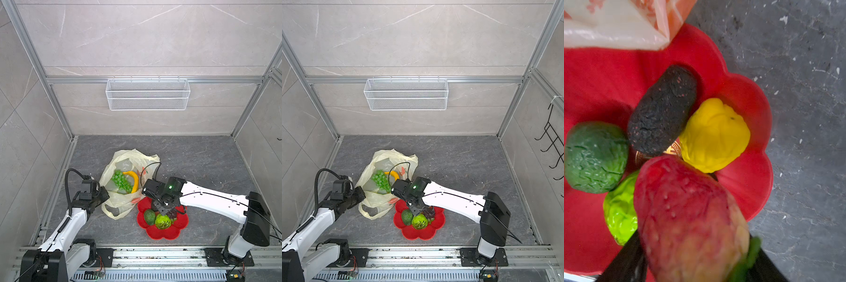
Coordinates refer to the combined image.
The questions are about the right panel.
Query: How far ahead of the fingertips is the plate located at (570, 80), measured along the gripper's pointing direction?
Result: Around 3.1 in
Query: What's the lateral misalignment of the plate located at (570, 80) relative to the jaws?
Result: 4.0 in left
